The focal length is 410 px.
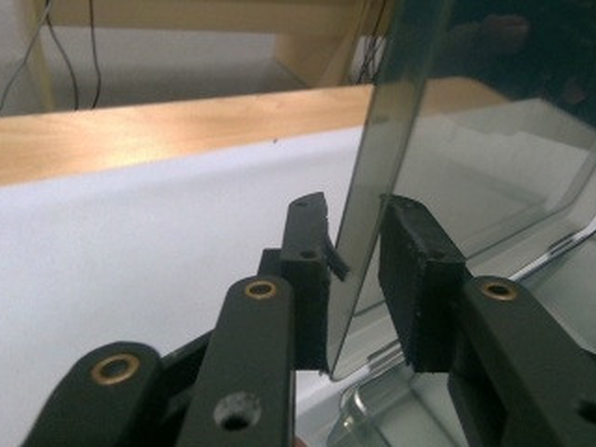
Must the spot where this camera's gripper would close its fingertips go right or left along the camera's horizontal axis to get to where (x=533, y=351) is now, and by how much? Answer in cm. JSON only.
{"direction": "right", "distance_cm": 1.9}

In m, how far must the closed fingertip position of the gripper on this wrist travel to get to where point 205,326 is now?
0.093

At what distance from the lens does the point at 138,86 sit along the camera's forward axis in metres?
1.674

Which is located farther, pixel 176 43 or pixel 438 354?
pixel 176 43

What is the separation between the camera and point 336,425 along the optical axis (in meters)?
0.151

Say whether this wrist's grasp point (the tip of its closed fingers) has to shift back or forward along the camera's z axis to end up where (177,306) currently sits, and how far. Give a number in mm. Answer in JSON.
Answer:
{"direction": "forward", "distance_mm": 67}

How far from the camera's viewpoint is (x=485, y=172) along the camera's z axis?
15.0cm

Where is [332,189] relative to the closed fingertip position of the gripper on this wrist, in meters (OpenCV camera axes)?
(0.009, -0.025, 0.155)

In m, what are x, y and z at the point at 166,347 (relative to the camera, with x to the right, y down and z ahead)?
(-0.052, 0.050, 0.164)

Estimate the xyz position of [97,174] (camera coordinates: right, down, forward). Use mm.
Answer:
(-112, -28, 230)

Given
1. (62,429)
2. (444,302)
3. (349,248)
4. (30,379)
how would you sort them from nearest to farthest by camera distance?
(62,429) < (444,302) < (349,248) < (30,379)

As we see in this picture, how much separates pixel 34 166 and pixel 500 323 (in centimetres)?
27.8

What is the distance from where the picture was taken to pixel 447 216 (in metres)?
0.151

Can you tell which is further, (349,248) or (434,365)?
(349,248)

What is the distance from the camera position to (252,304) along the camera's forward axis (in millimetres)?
69

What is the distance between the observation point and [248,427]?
47 millimetres

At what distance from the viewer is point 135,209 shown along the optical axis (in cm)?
21.6

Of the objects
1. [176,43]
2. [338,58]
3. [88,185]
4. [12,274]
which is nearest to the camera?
[12,274]

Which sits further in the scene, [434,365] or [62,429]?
[434,365]

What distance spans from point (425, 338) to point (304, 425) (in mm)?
95

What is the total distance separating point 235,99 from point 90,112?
12.2 cm

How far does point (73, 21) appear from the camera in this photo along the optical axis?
3.859ft

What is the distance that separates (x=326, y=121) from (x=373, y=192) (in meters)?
0.296

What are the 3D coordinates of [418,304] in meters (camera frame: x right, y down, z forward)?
(0.022, 0.015, 0.074)

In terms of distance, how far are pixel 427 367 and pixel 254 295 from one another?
3.7 centimetres

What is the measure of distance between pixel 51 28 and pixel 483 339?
1480mm

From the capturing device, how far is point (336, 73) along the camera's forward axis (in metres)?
1.821
